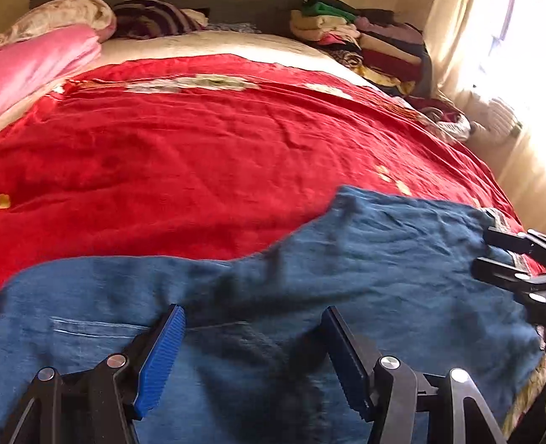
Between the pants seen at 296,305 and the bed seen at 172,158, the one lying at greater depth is the bed.
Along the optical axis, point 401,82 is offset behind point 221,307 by 1382 mm.
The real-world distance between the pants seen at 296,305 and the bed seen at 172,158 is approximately 155 mm.
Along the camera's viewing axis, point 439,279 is 161 mm out.
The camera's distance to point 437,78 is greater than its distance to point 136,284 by 1222 mm.
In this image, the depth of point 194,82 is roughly 357 mm.
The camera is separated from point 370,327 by 122 mm.
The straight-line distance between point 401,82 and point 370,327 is 1944 mm.
